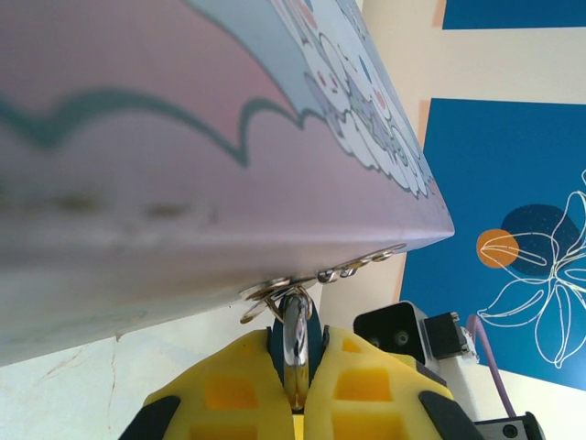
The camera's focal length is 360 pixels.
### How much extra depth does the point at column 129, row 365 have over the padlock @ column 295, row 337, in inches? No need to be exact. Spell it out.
Five inches.

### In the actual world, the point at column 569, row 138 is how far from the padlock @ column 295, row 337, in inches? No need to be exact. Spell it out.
Twenty-five inches.

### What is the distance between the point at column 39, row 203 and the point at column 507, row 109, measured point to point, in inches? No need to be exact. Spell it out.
Twenty-six inches.

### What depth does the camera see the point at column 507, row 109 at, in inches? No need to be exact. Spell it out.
Twenty-two inches.

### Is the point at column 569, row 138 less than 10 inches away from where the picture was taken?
No.

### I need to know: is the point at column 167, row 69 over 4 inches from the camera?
No.

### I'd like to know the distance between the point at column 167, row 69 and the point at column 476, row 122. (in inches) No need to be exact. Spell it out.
Twenty-four inches.

